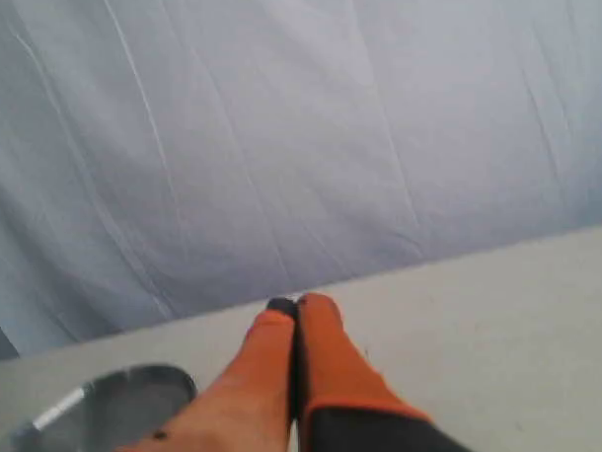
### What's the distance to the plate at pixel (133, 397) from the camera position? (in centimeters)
The distance between the lens and the plate at pixel (133, 397) is 62.7 cm.

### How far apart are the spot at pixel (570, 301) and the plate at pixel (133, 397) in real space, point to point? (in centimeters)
distance from the spot at pixel (570, 301) to the plate at pixel (133, 397) is roughly 52.6 cm

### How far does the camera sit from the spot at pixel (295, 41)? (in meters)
Relative to the camera, the spot at pixel (295, 41) sits at a depth of 0.701 m.

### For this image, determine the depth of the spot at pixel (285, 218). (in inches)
Relative to the camera, the spot at pixel (285, 218) sits at a depth of 31.9 in.

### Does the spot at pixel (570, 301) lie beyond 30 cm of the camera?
yes

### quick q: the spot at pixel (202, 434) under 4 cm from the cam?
no

